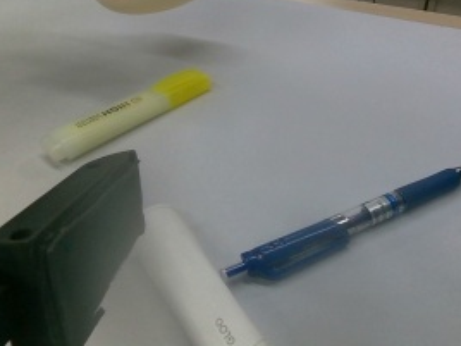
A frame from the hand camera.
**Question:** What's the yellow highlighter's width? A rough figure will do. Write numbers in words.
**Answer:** two centimetres

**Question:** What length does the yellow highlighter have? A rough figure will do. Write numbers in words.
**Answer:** twelve centimetres

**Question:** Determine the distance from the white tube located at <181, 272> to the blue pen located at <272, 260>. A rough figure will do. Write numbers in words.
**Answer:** four centimetres

